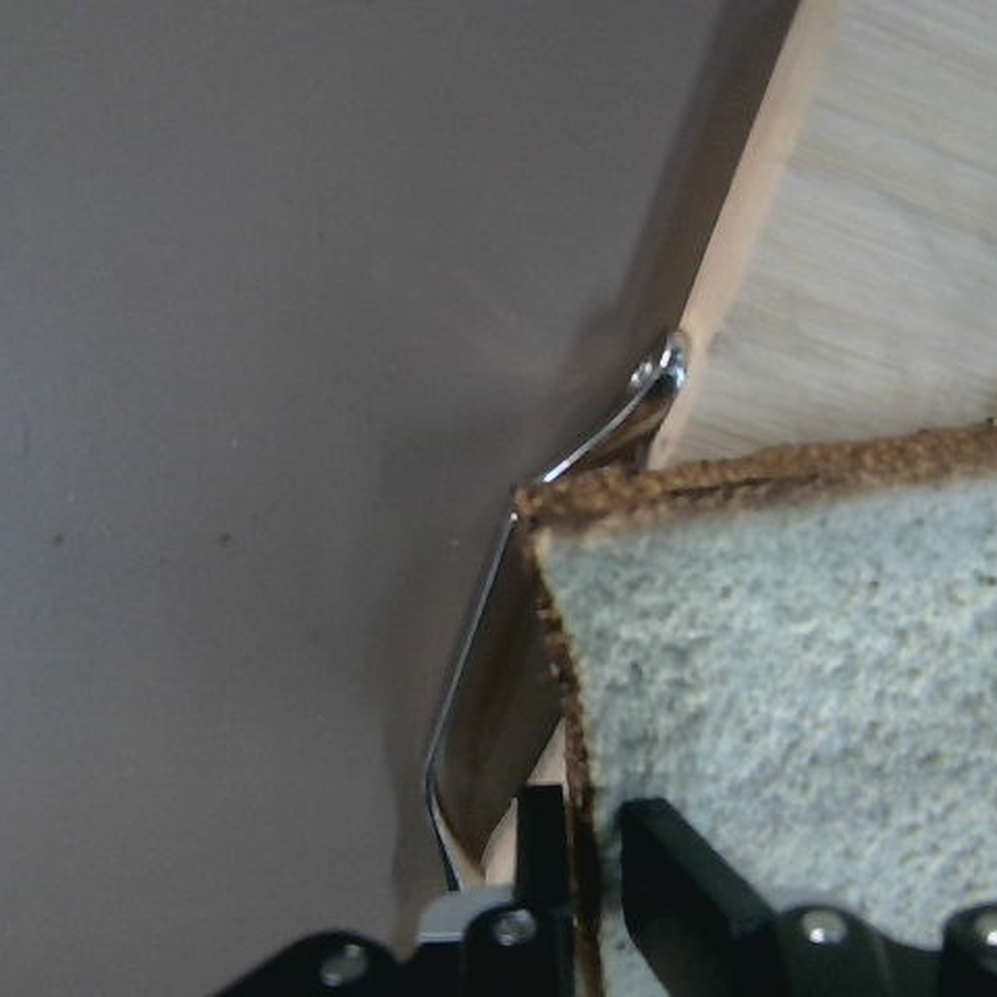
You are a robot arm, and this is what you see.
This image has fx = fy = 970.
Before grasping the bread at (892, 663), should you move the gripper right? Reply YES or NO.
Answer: YES.
